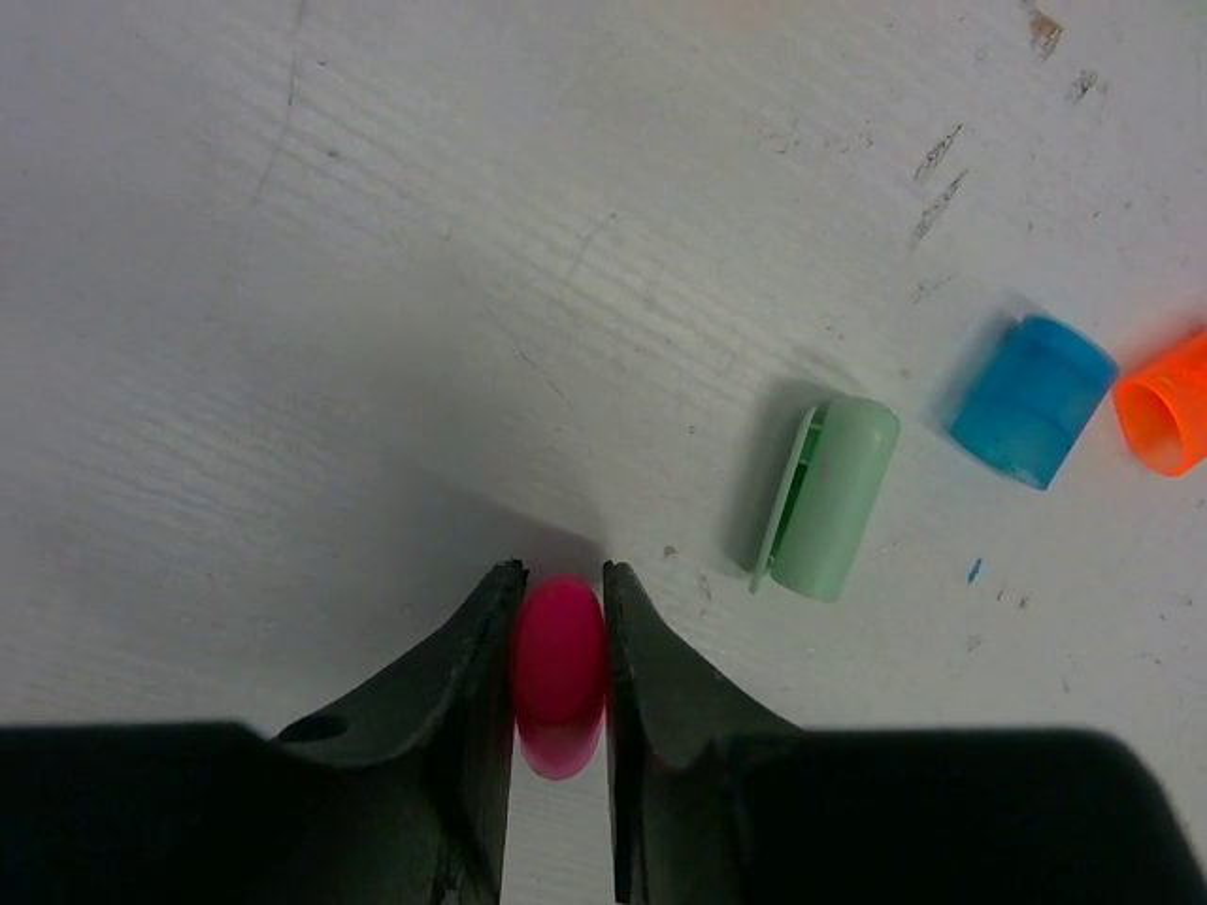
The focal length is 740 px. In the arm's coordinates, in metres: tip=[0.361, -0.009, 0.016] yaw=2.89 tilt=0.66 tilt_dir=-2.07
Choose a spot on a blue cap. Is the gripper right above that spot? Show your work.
Blue cap: pixel (1025, 413)
Where the gripper would land: (574, 579)
Error right in the image ≈ 0.096 m
Error up in the image ≈ 0.033 m
Image right, in the arm's axes = (cos(yaw), sin(yaw)) = (cos(2.89), sin(2.89)) = (-0.969, 0.249)
Image up, in the arm's axes = (-sin(yaw), cos(yaw)) = (-0.249, -0.969)
Move = error right * image right + error up * image up = 0.096 * (-0.969, 0.249) + 0.033 * (-0.249, -0.969) = (-0.101, -0.008) m
Target = tip + move = (0.361, -0.009) + (-0.101, -0.008) = (0.260, -0.017) m
Length of the move = sqrt((-0.101)^2 + (-0.008)^2) = 0.101 m
Lined up (within 0.02 m)? 0.101 >= 0.02, so no
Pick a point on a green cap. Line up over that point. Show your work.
Green cap: pixel (843, 444)
Where the gripper would land: (574, 579)
Error right in the image ≈ 0.050 m
Error up in the image ≈ 0.029 m
Image right, in the arm's axes = (cos(yaw), sin(yaw)) = (cos(2.89), sin(2.89)) = (-0.969, 0.249)
Image up, in the arm's axes = (-sin(yaw), cos(yaw)) = (-0.249, -0.969)
Move = error right * image right + error up * image up = 0.050 * (-0.969, 0.249) + 0.029 * (-0.249, -0.969) = (-0.056, -0.016) m
Target = tip + move = (0.361, -0.009) + (-0.056, -0.016) = (0.305, -0.025) m
Length of the move = sqrt((-0.056)^2 + (-0.016)^2) = 0.058 m
Already lined up (within 0.02 m)? 0.058 >= 0.02, so no
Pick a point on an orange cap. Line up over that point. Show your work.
Orange cap: pixel (1162, 396)
Where the gripper would land: (574, 579)
Error right in the image ≈ 0.131 m
Error up in the image ≈ 0.037 m
Image right, in the arm's axes = (cos(yaw), sin(yaw)) = (cos(2.89), sin(2.89)) = (-0.969, 0.249)
Image up, in the arm's axes = (-sin(yaw), cos(yaw)) = (-0.249, -0.969)
Move = error right * image right + error up * image up = 0.131 * (-0.969, 0.249) + 0.037 * (-0.249, -0.969) = (-0.136, -0.003) m
Target = tip + move = (0.361, -0.009) + (-0.136, -0.003) = (0.225, -0.012) m
Length of the move = sqrt((-0.136)^2 + (-0.003)^2) = 0.136 m
Already lined up (within 0.02 m)? 0.136 >= 0.02, so no
